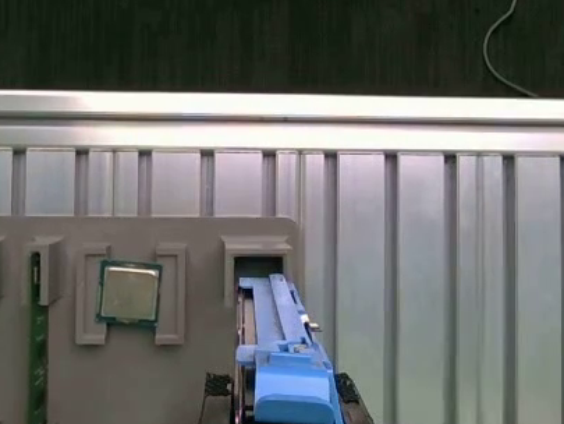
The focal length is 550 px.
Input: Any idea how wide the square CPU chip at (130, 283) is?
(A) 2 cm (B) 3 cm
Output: B
